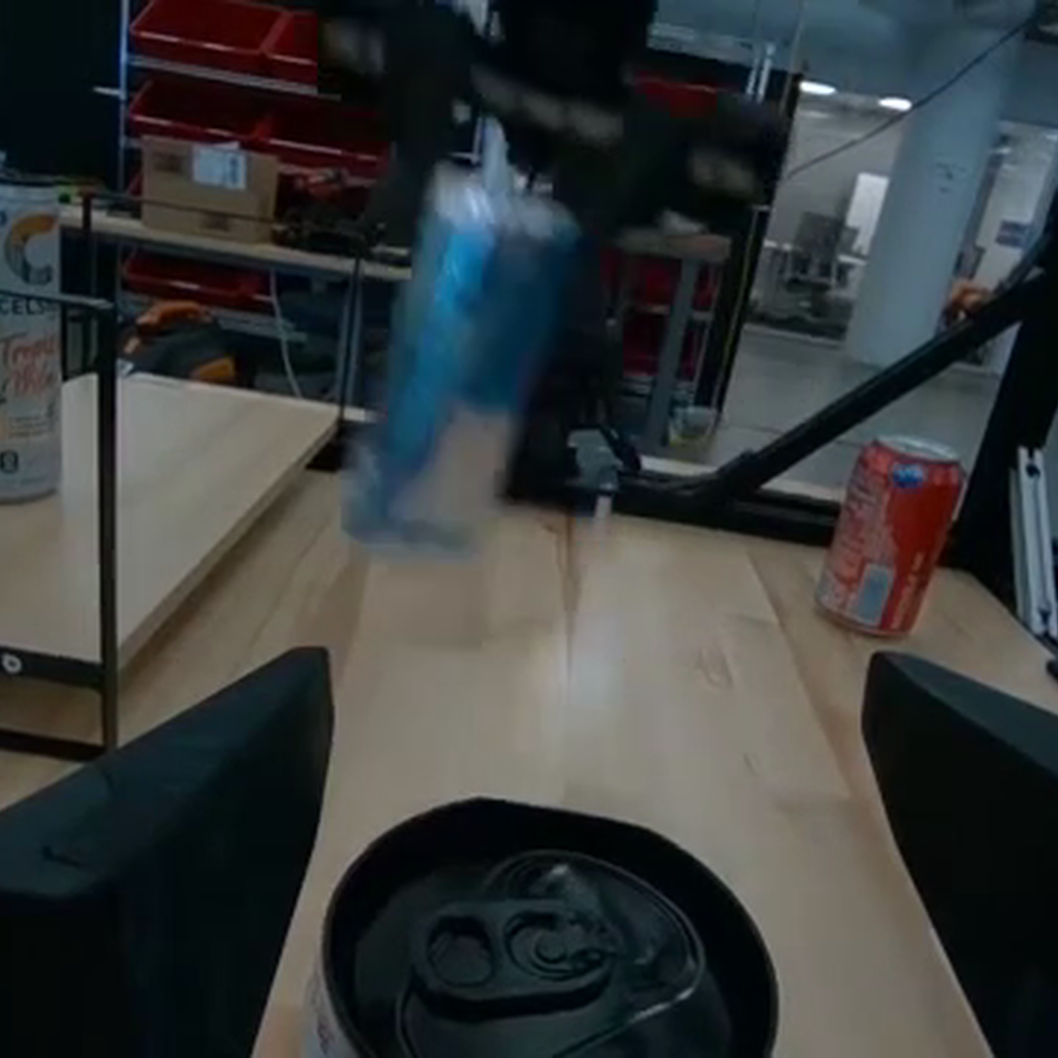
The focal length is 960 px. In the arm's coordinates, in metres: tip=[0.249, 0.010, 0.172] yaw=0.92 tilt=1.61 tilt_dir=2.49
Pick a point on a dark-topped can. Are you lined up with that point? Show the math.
Dark-topped can: at (545, 947)
Going straight down, the gripper lands at: (575, 919)
Gap right in the image ≈ -0.004 m
Gap up in the image ≈ -0.005 m
Image right, in the arm's axes = (cos(yaw), sin(yaw)) = (cos(0.92), sin(0.92)) = (0.606, 0.796)
Image up, in the arm's axes = (-sin(yaw), cos(yaw)) = (-0.796, 0.606)
Move = gap right × image right + gap up × image up = -0.004 × (0.606, 0.796) + (-0.005) × (-0.796, 0.606) = (0.002, -0.006) m
Target = tip + move = (0.249, 0.010) + (0.002, -0.006) = (0.251, 0.004) m
Length of the move = √(0.002² + (-0.006)²) = 0.006 m
Lined up (within 0.02 m)? 0.006 < 0.02, so yes
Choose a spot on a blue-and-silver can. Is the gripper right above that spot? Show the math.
Blue-and-silver can: at (454, 360)
Going straight down, the gripper lands at: (575, 919)
Gap right in the image ≈ -0.039 m
Gap up in the image ≈ 0.226 m
Image right, in the arm's axes = (cos(yaw), sin(yaw)) = (cos(0.92), sin(0.92)) = (0.606, 0.796)
Image up, in the arm's axes = (-sin(yaw), cos(yaw)) = (-0.796, 0.606)
Move = gap right × image right + gap up × image up = -0.039 × (0.606, 0.796) + 0.226 × (-0.796, 0.606) = (-0.204, 0.106) m
Target = tip + move = (0.249, 0.010) + (-0.204, 0.106) = (0.045, 0.116) m
Length of the move = √((-0.204)² + 0.106²) = 0.230 m
Lined up (within 0.02 m)? 0.230 ≥ 0.02, so no
